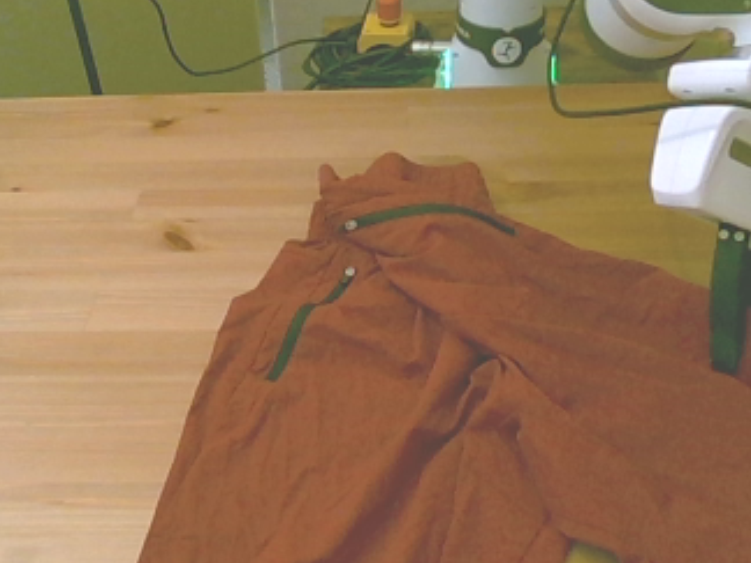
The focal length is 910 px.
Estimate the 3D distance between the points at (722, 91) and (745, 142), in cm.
4.1
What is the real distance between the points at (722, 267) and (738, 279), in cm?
1.4
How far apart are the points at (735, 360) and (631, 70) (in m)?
0.250
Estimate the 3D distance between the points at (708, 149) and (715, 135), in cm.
1.0
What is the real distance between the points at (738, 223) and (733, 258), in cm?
2.4
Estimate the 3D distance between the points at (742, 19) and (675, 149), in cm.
11.5
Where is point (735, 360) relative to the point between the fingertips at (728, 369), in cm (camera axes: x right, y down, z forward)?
0.0, -0.9, -1.2
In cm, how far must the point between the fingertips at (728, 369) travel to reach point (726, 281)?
6.1
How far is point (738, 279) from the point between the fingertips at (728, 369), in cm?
6.4
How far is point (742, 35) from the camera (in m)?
0.626
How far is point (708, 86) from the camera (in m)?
0.589
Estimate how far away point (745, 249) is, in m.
0.609
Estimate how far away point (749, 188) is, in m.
0.598
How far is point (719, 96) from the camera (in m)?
0.584
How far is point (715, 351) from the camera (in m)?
0.621
